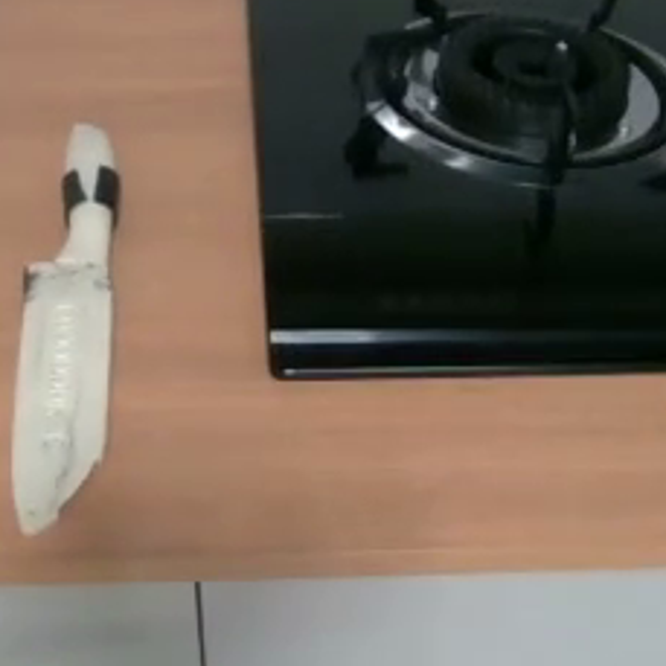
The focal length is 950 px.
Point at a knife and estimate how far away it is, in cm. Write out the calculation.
Pixel: (62, 362)
Edges: (21, 326), (111, 332)
Span in the image = sqrt((111 - 21)**2 + (332 - 326)**2) = 90 px
Actual span ~ 3.8 cm
Depth = focal length * actual span / span in the image = 950 * 3.8 / 90 = 40.1 cm
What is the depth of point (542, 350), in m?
0.413
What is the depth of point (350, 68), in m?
0.532
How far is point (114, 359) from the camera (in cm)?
40.8
